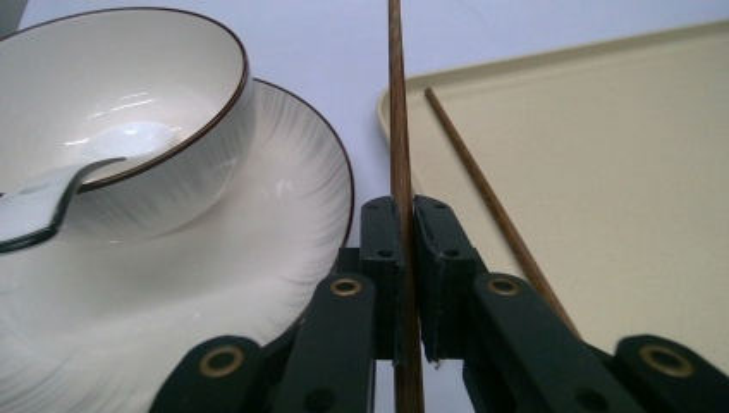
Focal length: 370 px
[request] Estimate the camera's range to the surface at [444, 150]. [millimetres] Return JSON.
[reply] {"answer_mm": 220}
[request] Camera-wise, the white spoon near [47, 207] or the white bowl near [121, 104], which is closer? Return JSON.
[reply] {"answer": "white spoon"}
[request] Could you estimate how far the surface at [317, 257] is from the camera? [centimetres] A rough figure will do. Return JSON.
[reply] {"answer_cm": 17}
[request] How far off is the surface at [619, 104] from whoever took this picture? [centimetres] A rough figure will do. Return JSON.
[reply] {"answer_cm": 25}
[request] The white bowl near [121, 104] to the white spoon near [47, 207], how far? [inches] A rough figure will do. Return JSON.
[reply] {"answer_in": 5}
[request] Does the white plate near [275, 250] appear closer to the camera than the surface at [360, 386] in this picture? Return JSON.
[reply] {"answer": false}
